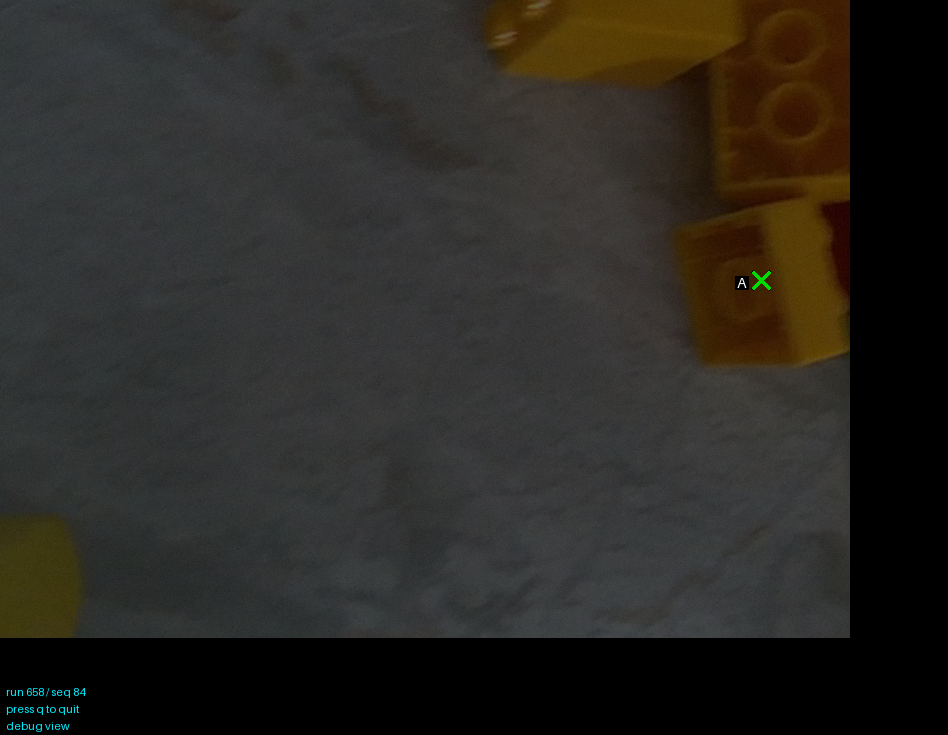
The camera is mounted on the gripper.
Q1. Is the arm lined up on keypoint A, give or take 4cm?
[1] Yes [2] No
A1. [2] No

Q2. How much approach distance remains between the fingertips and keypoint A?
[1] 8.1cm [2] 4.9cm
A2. [1] 8.1cm

